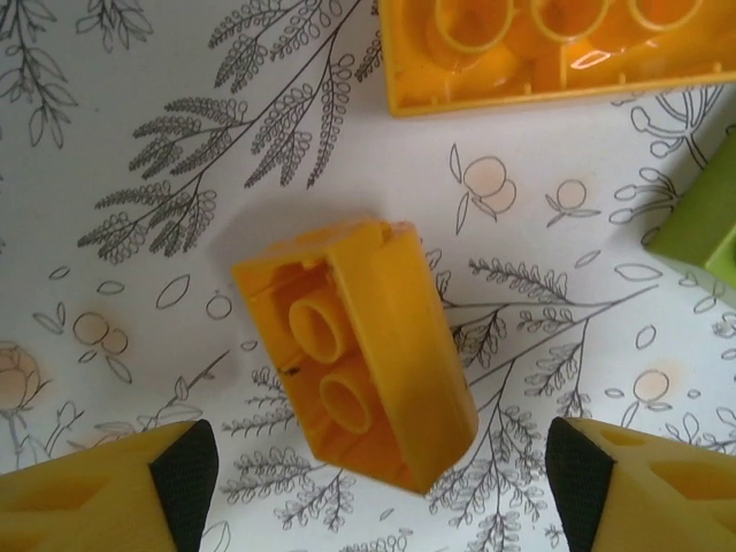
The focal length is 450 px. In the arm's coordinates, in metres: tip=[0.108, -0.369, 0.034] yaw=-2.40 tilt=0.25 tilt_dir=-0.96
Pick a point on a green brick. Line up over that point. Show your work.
Green brick: at (704, 224)
Where the gripper would land: (380, 440)
Gap right in the image ≈ 0.068 m
Gap up in the image ≈ 0.043 m
Image right, in the arm's axes = (cos(yaw), sin(yaw)) = (cos(-2.40), sin(-2.40)) = (-0.737, -0.675)
Image up, in the arm's axes = (-sin(yaw), cos(yaw)) = (0.675, -0.737)
Move = gap right × image right + gap up × image up = 0.068 × (-0.737, -0.675) + 0.043 × (0.675, -0.737) = (-0.021, -0.078) m
New position = tip + move = (0.108, -0.369) + (-0.021, -0.078) = (0.087, -0.447) m
Length of the move = √((-0.021)² + (-0.078)²) = 0.081 m
Lined up already (within 0.02 m)? 0.081 ≥ 0.02, so no
